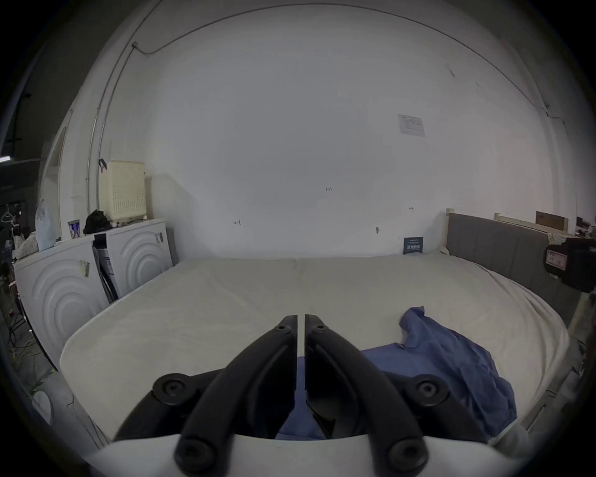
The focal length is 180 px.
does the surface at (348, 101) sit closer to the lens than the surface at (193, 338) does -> no
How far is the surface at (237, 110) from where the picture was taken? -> around 103 cm
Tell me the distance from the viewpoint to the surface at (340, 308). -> around 59 cm
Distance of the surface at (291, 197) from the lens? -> around 115 cm
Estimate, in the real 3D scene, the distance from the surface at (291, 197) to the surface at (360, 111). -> around 80 cm
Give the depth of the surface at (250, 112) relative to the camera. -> around 103 cm
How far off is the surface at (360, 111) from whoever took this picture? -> around 98 cm
